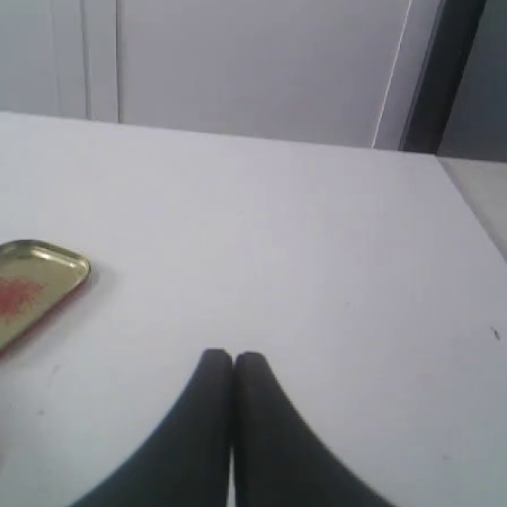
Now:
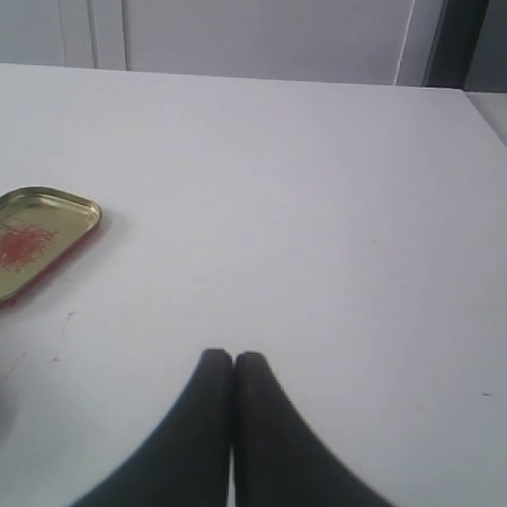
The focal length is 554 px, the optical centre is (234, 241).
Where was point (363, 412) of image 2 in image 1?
hidden
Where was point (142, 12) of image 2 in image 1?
[136, 67]
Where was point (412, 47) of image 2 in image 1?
[391, 112]
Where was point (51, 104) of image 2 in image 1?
[45, 156]
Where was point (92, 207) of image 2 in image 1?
[82, 261]
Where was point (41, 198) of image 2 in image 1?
[32, 250]
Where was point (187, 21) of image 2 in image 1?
[179, 78]
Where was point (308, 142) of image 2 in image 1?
[289, 203]
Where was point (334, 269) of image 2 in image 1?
[308, 330]
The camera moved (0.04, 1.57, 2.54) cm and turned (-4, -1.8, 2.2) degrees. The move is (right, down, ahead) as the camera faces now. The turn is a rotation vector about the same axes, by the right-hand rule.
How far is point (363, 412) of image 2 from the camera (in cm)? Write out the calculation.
Same point in image 1: hidden, so can't triangulate
Depth ≈ 30.1 cm
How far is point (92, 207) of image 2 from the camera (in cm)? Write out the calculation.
Same point in image 1: (82, 261)
Lens distortion: small
With the camera's turn undone = (82, 261) rotated by (4, 1.8, -2.2) degrees = (101, 228)
Shift in y = 228 - 207 = 21 px
Pixels from centre = 228 - 241 = -13 px
Depth = (focal length · move down - pixels from centre · move ahead) / shift = (554 · 1.57 - (-13) · 2.54) / 21 = (869.78 - (-33.02)) / 21 = 902.8 / 21 = 43.0 cm
